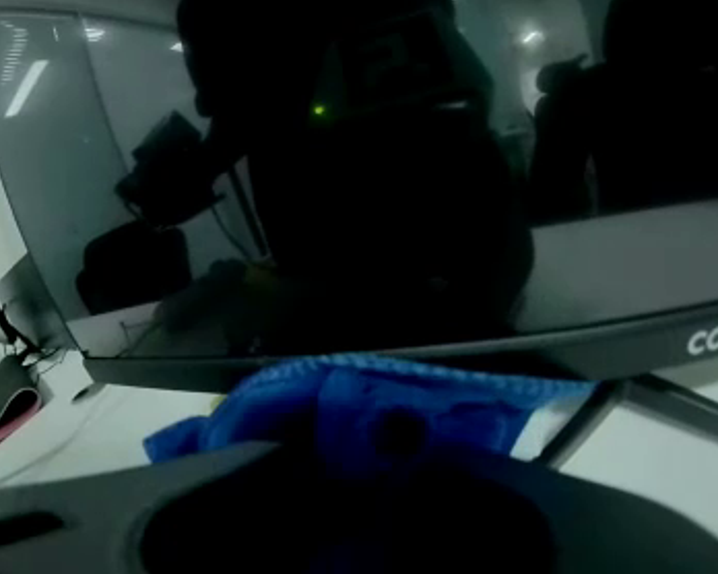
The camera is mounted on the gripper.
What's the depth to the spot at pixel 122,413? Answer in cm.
31.7 cm
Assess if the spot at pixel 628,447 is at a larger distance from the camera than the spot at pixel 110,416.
nope
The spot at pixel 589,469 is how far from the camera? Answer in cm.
13.4 cm
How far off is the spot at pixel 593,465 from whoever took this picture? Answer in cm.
13.5 cm
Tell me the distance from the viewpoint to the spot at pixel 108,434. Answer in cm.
28.6 cm
